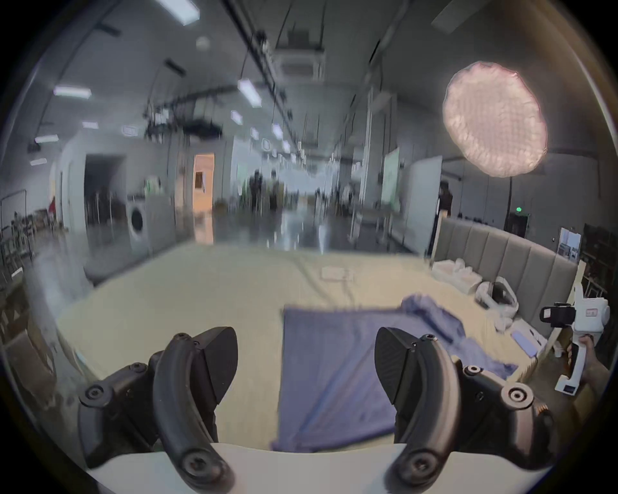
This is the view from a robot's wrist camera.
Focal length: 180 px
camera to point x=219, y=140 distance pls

~594.5 centimeters

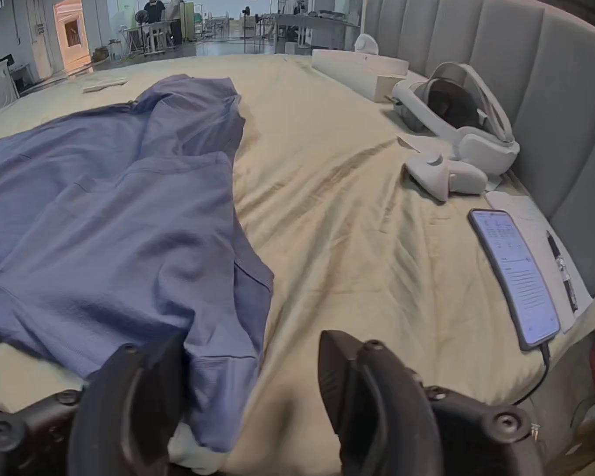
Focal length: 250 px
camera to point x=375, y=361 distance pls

~7.9 centimeters

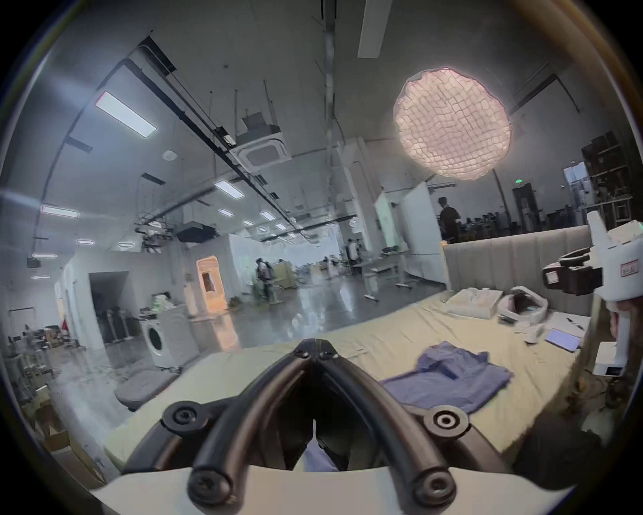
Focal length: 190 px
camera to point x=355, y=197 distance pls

~632.8 centimeters

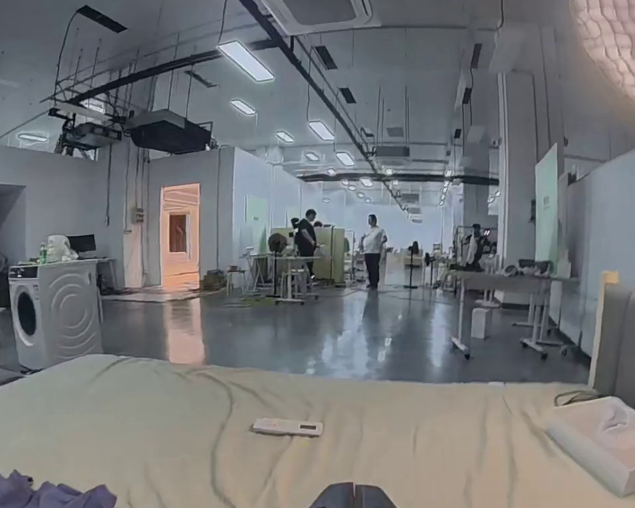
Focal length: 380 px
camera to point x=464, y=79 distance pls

~653.0 centimeters

